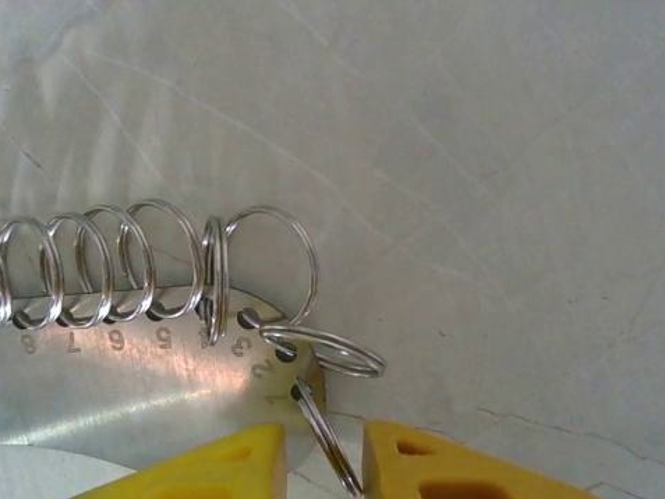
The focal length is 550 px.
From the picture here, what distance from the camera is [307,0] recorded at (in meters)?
0.093

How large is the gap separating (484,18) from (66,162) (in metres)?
0.081

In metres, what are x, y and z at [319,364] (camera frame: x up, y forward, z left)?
(-0.022, 0.105, 0.002)

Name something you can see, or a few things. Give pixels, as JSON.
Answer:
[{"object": "keyring", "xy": [60, 292]}]

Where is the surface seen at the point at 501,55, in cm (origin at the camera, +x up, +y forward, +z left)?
(3.2, 9.0, -2.8)

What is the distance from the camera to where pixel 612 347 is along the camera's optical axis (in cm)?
9.6

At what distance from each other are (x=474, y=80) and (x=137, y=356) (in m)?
0.083

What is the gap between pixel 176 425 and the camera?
0.112 meters

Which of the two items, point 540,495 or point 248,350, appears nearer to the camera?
point 540,495

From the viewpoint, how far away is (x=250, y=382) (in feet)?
0.351

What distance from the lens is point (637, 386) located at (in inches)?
3.80

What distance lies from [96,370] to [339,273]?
0.056 metres

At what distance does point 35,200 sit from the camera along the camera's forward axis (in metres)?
0.108

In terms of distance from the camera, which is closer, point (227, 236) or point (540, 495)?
point (540, 495)

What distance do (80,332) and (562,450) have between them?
3.81 inches

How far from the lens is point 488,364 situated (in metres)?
0.100

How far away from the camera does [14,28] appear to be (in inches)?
4.02
